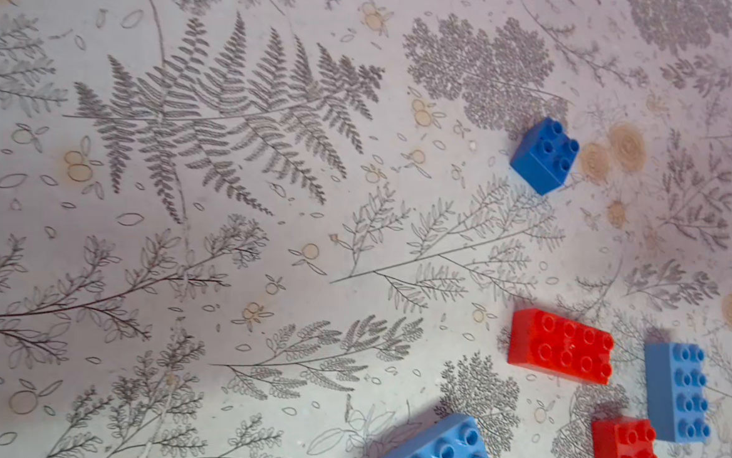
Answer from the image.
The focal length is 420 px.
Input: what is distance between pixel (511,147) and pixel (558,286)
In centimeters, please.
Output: 9.4 cm
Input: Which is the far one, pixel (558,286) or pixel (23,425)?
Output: Pixel (558,286)
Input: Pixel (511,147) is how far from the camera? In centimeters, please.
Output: 29.1 cm
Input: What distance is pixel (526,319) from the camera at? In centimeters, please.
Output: 24.4 cm
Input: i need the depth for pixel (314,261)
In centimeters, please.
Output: 22.5 cm
